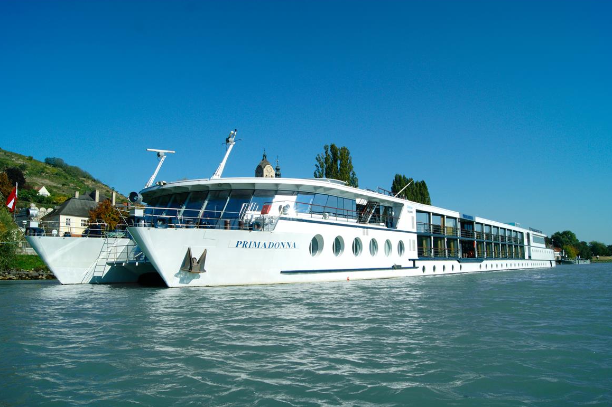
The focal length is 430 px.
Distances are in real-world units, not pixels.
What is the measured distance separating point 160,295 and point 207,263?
2252 mm

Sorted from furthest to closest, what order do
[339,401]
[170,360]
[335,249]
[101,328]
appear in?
[335,249] > [101,328] > [170,360] > [339,401]

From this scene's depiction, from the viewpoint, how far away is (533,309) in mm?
11915

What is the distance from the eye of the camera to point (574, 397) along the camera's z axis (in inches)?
210

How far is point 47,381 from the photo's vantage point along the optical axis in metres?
5.87

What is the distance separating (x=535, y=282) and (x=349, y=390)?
68.0 ft

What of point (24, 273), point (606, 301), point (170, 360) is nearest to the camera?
point (170, 360)

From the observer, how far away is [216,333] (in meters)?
8.74

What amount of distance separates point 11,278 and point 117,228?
54.0ft

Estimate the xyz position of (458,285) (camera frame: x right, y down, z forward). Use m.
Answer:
(7.30, 3.95, 20.52)

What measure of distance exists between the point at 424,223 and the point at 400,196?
22.1 metres

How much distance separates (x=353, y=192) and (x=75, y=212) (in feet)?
167

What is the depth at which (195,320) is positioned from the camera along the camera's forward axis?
33.0 feet

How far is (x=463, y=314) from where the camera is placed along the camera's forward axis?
11048mm

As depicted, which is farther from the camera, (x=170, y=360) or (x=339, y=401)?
(x=170, y=360)

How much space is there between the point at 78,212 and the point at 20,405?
62.4m

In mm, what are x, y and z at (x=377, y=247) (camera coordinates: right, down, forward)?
(4078, 2534, 24441)

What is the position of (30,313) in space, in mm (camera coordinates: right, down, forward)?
(-7326, 2939, 11434)

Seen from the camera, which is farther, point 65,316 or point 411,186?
point 411,186

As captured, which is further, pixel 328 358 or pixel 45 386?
pixel 328 358

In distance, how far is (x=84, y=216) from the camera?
201 ft

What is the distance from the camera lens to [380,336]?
28.0 feet

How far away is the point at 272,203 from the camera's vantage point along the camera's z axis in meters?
19.2
